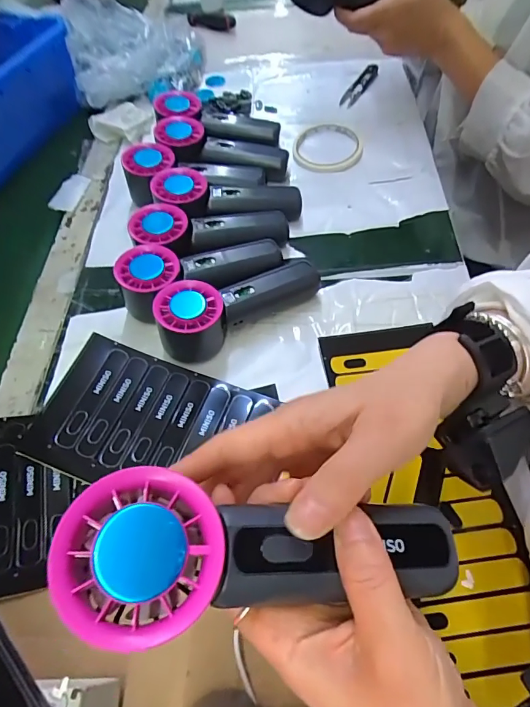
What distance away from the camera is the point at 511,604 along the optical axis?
27.6cm

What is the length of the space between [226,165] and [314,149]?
12.4cm

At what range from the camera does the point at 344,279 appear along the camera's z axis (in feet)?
1.429

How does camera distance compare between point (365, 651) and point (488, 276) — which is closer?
point (365, 651)

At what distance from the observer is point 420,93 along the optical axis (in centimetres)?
70.8

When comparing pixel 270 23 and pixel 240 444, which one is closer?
pixel 240 444

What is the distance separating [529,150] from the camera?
1.492 feet

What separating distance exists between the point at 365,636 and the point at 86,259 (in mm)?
441

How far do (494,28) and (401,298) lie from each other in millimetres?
331

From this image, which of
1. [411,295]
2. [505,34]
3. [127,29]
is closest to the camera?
[411,295]

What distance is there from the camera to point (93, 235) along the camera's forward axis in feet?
1.583

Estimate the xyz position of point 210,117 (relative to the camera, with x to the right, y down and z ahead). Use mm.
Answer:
(-66, -289, 529)

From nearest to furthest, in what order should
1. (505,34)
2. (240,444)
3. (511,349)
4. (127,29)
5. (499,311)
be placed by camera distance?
(240,444) → (511,349) → (499,311) → (505,34) → (127,29)

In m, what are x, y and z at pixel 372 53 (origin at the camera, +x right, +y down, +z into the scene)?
(0.158, -0.443, 0.640)

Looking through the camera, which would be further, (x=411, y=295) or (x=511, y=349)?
(x=411, y=295)

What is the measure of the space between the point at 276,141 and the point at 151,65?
0.732 ft

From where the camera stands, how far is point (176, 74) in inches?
24.33

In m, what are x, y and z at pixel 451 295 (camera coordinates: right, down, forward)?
(0.179, -0.055, 0.414)

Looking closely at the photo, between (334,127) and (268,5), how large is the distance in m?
0.550

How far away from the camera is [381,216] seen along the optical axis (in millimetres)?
481

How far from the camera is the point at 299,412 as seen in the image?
20.0 cm

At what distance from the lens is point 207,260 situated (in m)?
0.420

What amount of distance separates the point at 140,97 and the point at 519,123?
50.3 centimetres
